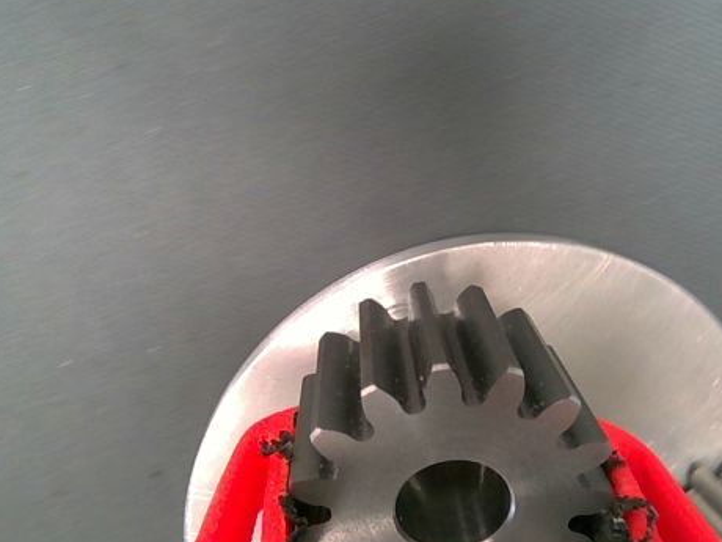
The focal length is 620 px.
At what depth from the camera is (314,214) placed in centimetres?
12.3

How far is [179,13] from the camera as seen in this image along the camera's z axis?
111mm

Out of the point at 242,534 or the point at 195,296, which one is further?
the point at 195,296

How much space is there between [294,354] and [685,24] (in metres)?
0.101

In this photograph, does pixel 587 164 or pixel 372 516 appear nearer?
pixel 372 516

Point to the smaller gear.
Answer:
[418,376]

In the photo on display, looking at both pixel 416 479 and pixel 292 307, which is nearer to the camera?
pixel 416 479

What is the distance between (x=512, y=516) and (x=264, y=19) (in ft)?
0.304

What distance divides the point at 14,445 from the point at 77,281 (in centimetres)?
4.0

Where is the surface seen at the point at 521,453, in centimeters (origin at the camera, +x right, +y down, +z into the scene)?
(2.0, 2.3, 7.5)

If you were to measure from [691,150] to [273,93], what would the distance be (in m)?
0.086

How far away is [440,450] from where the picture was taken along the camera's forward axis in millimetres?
75

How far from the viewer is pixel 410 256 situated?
12.3cm

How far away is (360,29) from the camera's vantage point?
0.375ft

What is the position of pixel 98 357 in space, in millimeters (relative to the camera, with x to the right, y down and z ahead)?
(-54, 18, 127)

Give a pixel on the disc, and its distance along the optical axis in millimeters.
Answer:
(606,311), 127 millimeters

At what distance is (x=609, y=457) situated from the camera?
80 mm

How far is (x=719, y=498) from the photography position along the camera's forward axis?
0.130 m

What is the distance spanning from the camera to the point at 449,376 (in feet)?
0.237
